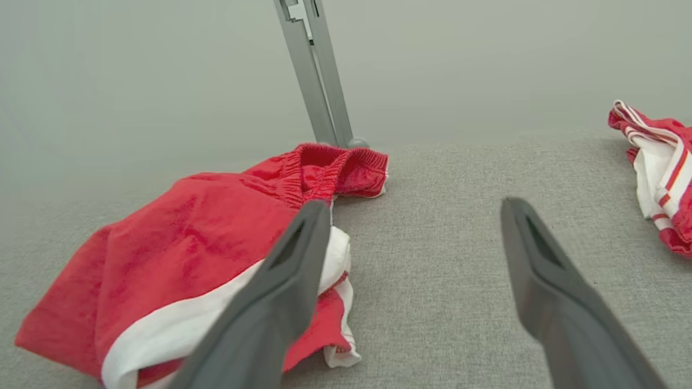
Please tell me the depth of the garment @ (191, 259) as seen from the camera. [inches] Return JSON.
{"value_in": 9.0}
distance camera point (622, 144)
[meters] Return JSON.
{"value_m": 0.361}
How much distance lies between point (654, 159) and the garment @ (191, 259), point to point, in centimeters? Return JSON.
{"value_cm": 29.8}
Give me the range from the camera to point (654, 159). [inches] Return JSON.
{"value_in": 10.7}
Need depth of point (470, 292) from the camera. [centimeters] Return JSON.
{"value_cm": 25.1}
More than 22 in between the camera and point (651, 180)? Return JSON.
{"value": false}
